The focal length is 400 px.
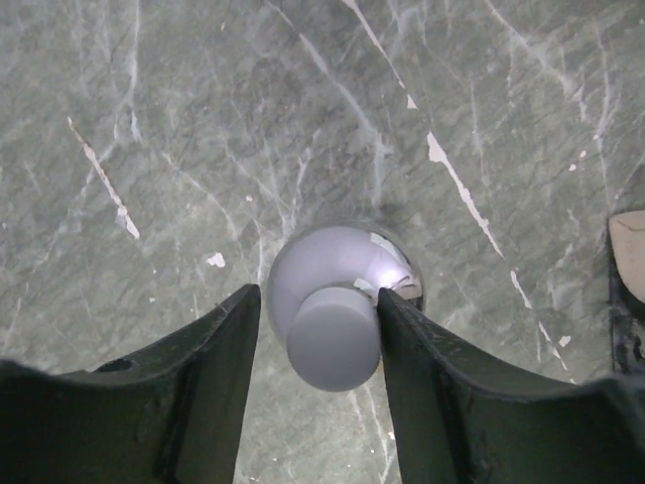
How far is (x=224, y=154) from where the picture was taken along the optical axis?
11.38 inches

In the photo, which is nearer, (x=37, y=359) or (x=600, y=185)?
(x=600, y=185)

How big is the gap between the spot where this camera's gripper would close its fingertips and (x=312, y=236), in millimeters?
30

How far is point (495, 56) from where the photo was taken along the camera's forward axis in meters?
0.26

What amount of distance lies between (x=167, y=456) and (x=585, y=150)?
29.8 cm

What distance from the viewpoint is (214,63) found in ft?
0.92

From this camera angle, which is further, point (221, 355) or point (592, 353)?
point (592, 353)

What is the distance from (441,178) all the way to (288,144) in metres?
0.11

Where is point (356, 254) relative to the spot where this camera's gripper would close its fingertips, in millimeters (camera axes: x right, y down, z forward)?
(13, -15, 8)

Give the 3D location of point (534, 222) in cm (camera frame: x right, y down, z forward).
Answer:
(14.7, -1.5, 27.1)

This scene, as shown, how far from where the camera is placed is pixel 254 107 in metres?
0.28

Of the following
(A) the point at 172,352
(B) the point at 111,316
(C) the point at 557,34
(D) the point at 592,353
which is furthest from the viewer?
(B) the point at 111,316

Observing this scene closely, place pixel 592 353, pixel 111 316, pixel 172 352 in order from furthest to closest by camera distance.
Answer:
1. pixel 111 316
2. pixel 592 353
3. pixel 172 352

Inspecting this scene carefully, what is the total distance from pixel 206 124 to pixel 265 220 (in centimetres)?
8.2

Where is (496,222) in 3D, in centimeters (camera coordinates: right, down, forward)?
(12.2, -1.5, 27.4)

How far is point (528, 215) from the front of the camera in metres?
0.27

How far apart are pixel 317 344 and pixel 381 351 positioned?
21 millimetres

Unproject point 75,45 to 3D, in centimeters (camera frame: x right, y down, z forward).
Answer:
(-18.3, -14.8, 29.1)

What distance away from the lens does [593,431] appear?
31 mm

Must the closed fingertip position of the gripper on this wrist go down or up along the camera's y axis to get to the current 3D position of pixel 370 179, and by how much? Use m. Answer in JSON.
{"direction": "up", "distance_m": 0.064}

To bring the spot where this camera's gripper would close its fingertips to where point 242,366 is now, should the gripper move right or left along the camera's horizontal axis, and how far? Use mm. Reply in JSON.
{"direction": "left", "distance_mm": 25}

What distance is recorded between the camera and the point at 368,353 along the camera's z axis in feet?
0.40

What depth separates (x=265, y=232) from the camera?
29.3 cm

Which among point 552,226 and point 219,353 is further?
point 552,226

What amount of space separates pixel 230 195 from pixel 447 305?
178mm

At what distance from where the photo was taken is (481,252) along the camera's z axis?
278 millimetres

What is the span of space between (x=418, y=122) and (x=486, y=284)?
0.406 ft
